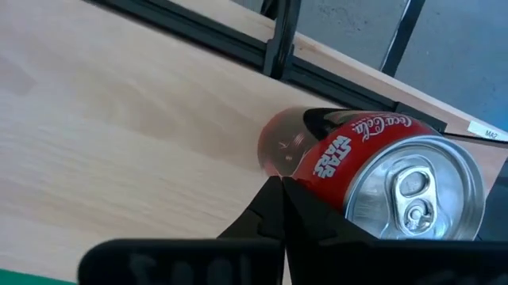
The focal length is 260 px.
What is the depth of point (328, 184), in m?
0.095
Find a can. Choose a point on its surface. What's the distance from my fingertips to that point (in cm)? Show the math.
Where the fingertips would meet: pixel (281, 188), depth: about 10.9 cm
Can: pixel (378, 165), depth: about 9.3 cm
Ahead = object depth - fingertip depth = 9.3 - 10.9 = -1.6 cm
Right of the fingertips: about 3.4 cm
Down from the fingertips: about -1.1 cm
Distance = sqrt(ahead^2 + right^2 + down^2) = sqrt((-1.6)^2 + 3.4^2 + (-1.1)^2) = 3.9 cm
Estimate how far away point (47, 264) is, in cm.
18.7
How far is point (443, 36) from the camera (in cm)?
112.5
